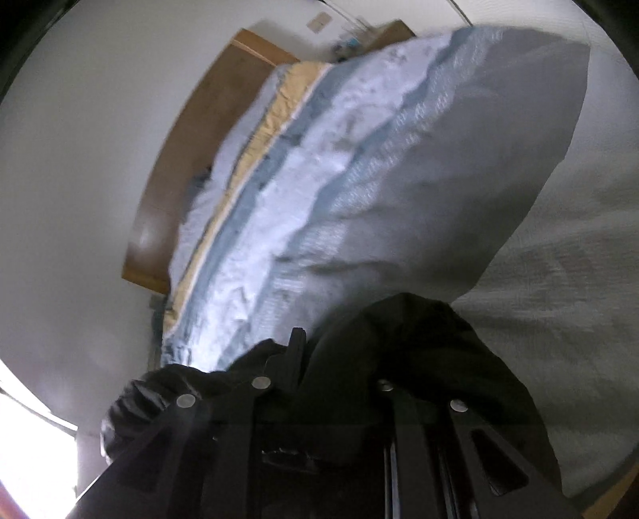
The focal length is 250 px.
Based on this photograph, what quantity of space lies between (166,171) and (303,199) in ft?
4.262

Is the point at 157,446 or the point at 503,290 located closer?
the point at 157,446

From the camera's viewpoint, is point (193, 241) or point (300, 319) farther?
point (193, 241)

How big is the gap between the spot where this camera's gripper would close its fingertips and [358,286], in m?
0.105

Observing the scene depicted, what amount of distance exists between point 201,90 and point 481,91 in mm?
1421

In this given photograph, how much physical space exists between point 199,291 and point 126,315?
1.428 m

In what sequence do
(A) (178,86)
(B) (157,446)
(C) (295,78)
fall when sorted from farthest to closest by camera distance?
1. (A) (178,86)
2. (C) (295,78)
3. (B) (157,446)

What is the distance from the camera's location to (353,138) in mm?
339

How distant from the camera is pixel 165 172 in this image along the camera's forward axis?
1176 mm

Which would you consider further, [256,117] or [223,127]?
[223,127]

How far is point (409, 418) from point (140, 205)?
68.84 inches

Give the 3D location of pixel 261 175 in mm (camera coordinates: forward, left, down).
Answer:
(703, 189, -300)

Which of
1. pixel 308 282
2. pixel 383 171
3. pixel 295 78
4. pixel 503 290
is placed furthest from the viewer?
pixel 295 78

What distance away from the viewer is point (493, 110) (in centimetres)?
15.5

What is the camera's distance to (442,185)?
0.186m

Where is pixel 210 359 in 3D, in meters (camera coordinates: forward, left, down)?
(0.519, 0.268, 0.205)

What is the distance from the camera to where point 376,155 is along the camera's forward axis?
0.275 m

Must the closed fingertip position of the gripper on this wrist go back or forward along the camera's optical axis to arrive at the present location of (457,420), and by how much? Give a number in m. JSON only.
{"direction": "back", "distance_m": 0.067}

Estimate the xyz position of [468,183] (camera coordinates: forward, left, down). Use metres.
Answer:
(0.165, -0.117, -0.072)

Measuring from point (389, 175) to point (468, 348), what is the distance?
0.195 m

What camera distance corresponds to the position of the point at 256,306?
39.4 centimetres

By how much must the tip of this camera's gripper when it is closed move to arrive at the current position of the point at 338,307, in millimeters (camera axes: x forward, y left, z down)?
(108, -14, -3)

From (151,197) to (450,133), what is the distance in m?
1.631

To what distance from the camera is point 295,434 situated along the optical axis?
0.223ft

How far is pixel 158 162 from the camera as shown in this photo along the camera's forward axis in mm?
1130

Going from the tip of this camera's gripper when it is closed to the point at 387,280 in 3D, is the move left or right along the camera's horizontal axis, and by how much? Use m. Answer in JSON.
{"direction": "right", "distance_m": 0.053}

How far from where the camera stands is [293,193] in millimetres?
436
